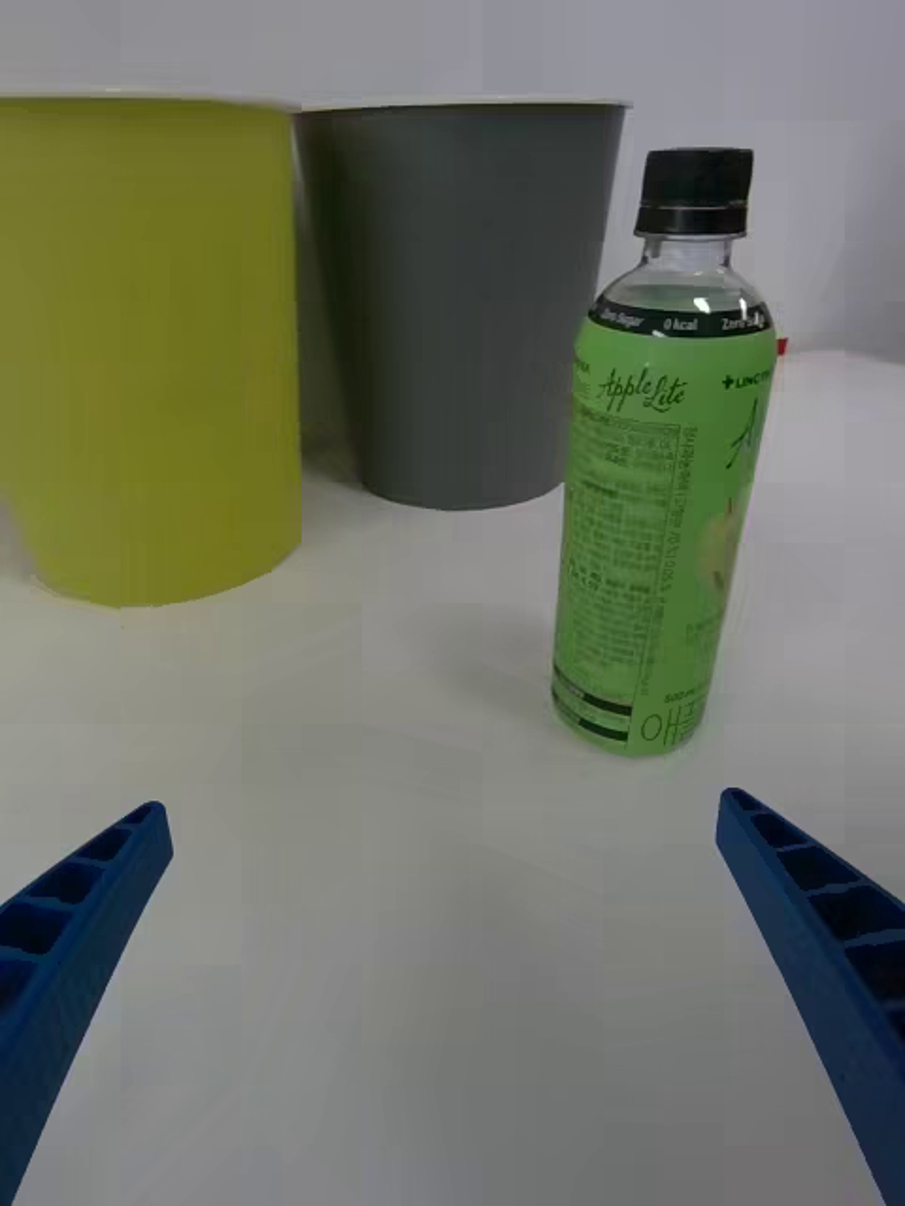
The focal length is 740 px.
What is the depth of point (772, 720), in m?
0.304
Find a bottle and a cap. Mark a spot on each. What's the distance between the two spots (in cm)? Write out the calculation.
Bottle: at (660, 502), depth: about 23.4 cm
Cap: at (696, 193), depth: about 20.3 cm
Gap across the image: about 8.1 cm
Depth gap = 23.4 - 20.3 = 3.1 cm
Straight-line distance = sqrt(gap across the image^2 + depth gap^2) = sqrt(8.1^2 + 3.1^2) = 8.7 cm
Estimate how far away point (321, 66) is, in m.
0.481
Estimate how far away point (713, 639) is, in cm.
27.3
